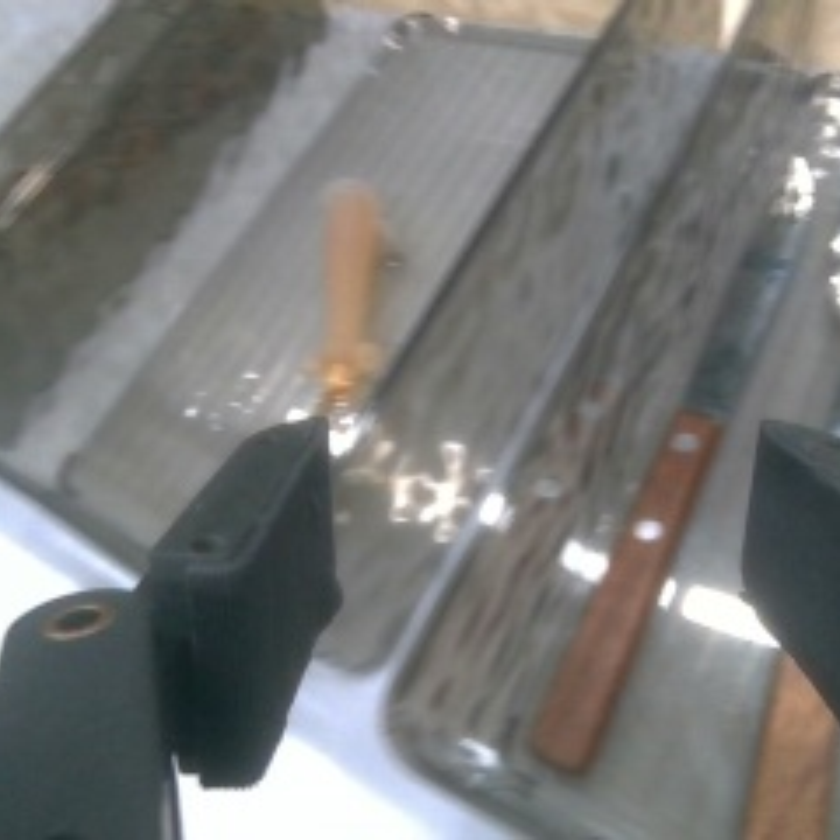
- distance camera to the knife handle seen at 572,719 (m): 0.18
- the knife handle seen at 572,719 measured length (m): 0.10
